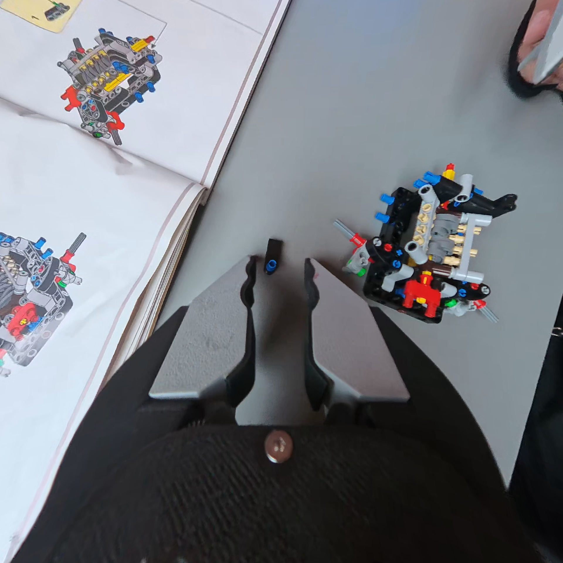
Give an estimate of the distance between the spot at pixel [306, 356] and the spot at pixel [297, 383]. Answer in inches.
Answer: 3.2 inches
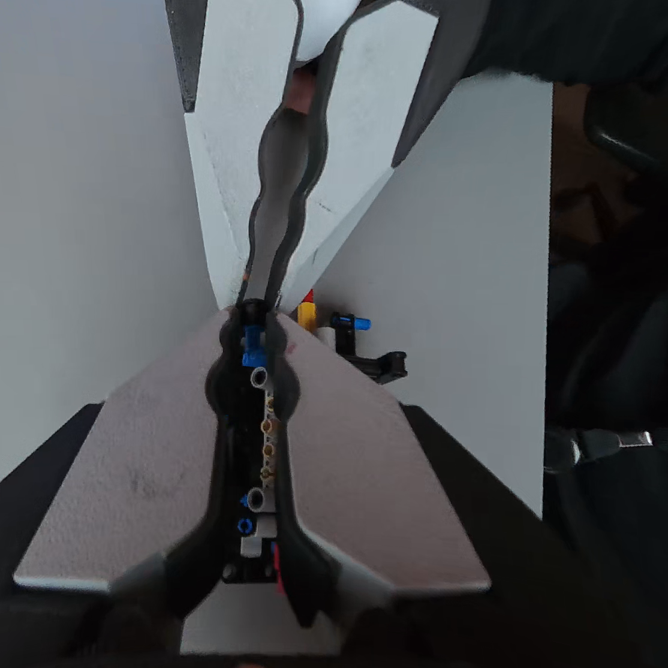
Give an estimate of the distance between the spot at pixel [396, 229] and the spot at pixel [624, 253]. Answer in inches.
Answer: 15.7 inches
